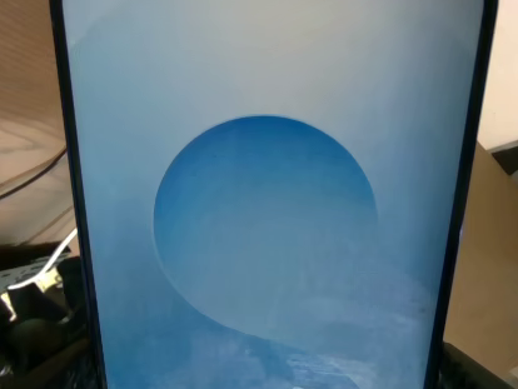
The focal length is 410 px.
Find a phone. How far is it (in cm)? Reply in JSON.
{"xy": [272, 110], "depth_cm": 7.5}
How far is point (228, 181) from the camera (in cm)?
7.9
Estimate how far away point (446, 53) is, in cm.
7.3
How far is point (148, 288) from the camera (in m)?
0.08
